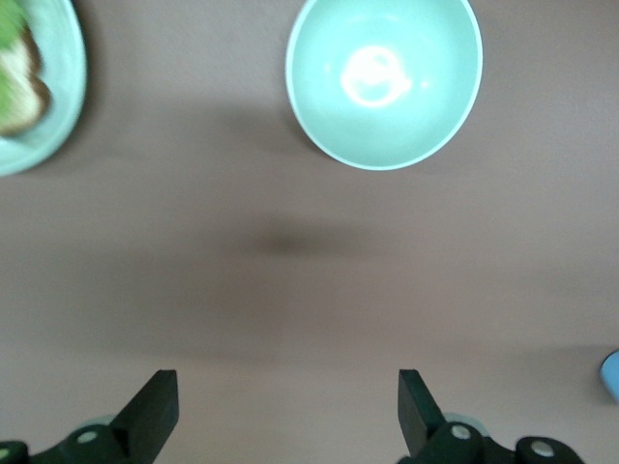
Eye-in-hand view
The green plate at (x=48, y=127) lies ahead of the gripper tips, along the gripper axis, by 14.3 cm.
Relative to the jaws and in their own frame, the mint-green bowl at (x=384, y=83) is 6.7 cm right, 17.1 cm up and 14.8 cm forward.
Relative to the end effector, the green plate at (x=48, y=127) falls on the left.
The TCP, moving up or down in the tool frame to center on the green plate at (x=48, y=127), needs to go 13.7 cm up.
